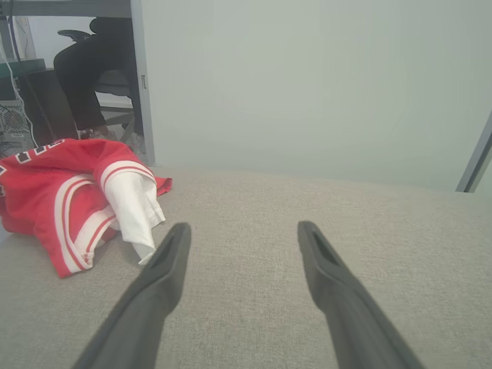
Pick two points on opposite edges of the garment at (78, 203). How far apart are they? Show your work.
True size ≈ 14.9 cm
Endpoints: (68, 138), (88, 269)
Size in the image = √((88 - 68)² + (269 - 138)²) = 133 px
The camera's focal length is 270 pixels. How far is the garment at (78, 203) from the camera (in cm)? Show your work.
Depth = focal length · true size / size in the image = 270 · 14.9 / 133 = 30.2 cm
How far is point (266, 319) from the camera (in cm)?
24.0
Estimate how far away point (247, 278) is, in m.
0.276
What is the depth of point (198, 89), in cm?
77.4
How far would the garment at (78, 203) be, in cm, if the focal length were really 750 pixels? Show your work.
Depth = focal length · true size / size in the image = 750 · 14.9 / 133 = 84.0 cm
